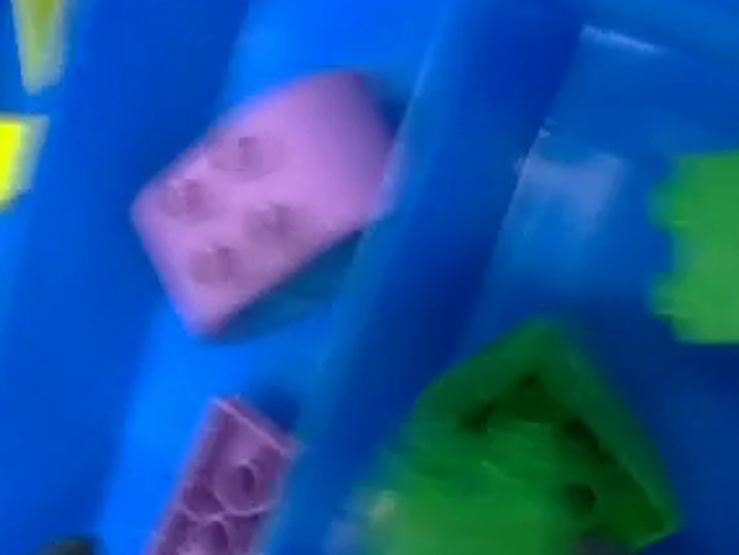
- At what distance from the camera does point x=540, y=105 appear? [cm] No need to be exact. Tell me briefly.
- From the viewpoint of this photo, point x=540, y=105 is 21 cm away.
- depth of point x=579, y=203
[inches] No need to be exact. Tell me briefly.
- Measured from the camera, point x=579, y=203 is 8 in away.
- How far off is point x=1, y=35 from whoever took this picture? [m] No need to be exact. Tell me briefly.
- Looking through the camera, point x=1, y=35 is about 0.30 m away.
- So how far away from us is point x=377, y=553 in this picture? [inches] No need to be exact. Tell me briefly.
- Measured from the camera, point x=377, y=553 is 7 in away.
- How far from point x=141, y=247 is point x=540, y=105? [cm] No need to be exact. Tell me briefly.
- A straight line from point x=540, y=105 to point x=141, y=247 would be 10 cm long.
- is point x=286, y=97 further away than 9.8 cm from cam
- yes
